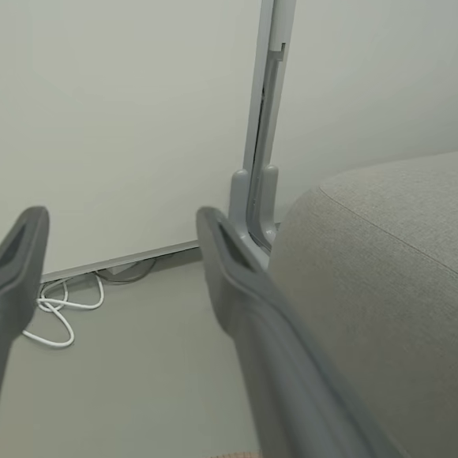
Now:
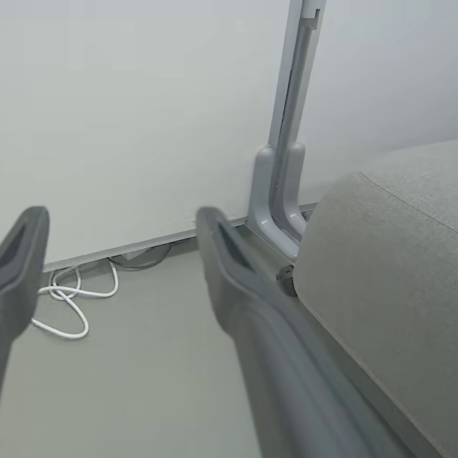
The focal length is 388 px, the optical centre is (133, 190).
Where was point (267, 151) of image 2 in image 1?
[242, 172]
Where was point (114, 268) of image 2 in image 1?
[100, 281]
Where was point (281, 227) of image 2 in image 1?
[258, 242]
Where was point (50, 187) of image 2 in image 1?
[40, 203]
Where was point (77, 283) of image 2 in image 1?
[64, 296]
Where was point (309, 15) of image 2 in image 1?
[276, 48]
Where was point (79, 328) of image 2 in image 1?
[65, 337]
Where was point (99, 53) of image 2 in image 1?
[85, 81]
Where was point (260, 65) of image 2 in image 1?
[234, 93]
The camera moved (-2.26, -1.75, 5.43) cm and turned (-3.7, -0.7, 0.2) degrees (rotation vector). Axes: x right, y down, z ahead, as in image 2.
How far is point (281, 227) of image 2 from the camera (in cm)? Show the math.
In image 1: (258, 242)
Lens distortion: small
Corrected for the turn = (258, 242) rotated by (3.7, 0.7, -0.2) degrees = (263, 216)
Disparity in x = 263 − 281 = -18 px
Pixels from centre = 263 − 133 = 130 px
Depth = (focal length × move right − pixels from centre × move ahead) ÷ disparity = (388 × (-2.26) − 130 × 5.43) ÷ (-18) = (-876.88 − 705.9) ÷ (-18) = -1582.78 ÷ (-18) = 87.9 cm
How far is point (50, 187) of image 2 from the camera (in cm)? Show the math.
In image 1: (40, 203)
Lens distortion: small
Corrected for the turn = (40, 203) rotated by (3.7, 0.7, -0.2) degrees = (45, 178)
Disparity in y = 178 − 187 = -9 px, too small to triangulate
Estimated depth ≈ 68.8 cm
